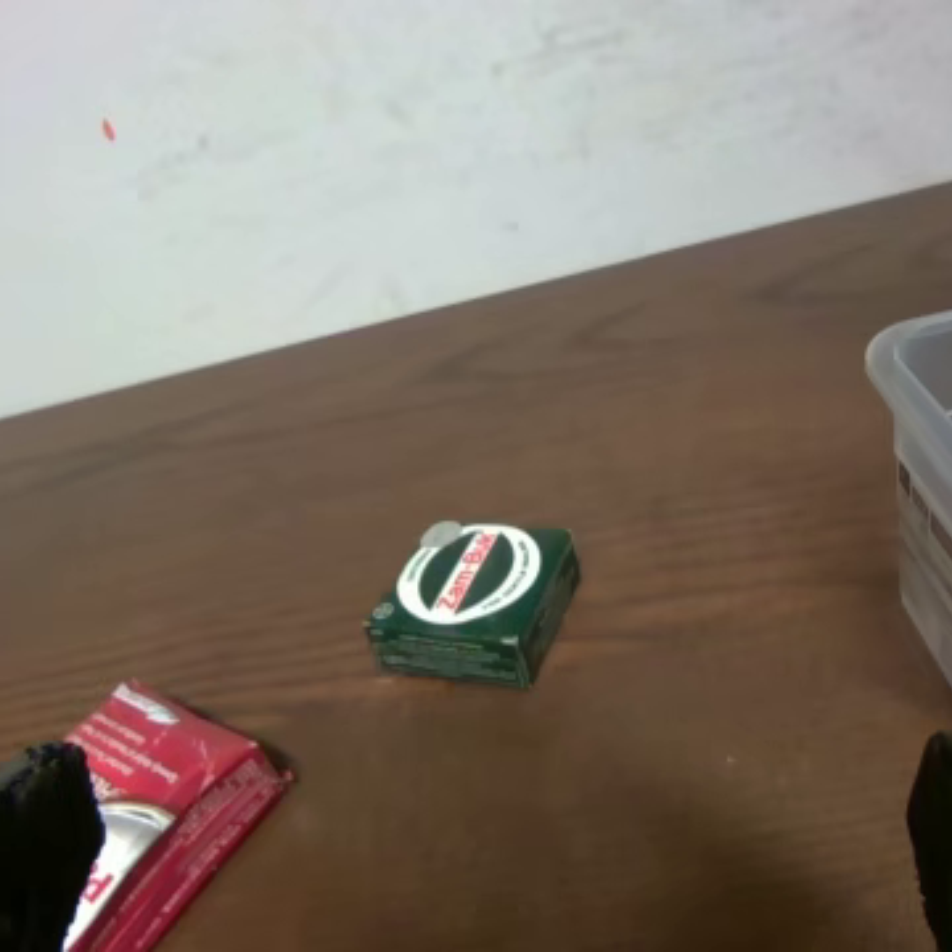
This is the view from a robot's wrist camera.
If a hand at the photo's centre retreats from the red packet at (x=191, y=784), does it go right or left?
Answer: Right.
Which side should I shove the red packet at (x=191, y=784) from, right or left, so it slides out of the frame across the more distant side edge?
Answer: Left.
